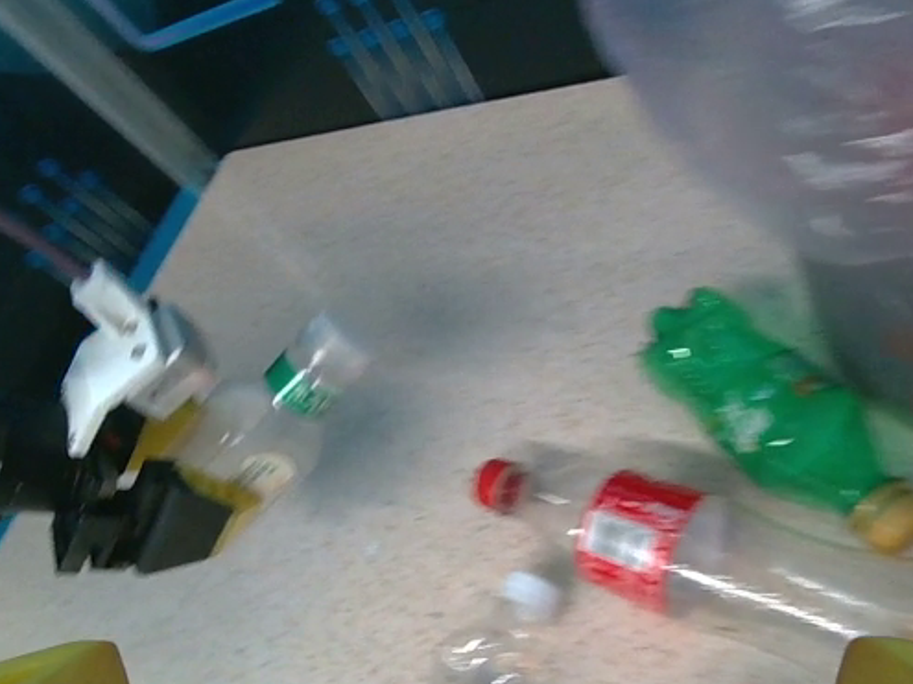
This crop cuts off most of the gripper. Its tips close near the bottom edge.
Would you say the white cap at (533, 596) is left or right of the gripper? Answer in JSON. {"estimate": "right"}
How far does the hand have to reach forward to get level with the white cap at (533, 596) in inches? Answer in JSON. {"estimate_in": 8.6}
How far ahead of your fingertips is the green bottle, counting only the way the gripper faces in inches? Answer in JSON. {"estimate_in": 8.4}
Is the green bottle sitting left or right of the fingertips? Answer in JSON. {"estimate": "right"}
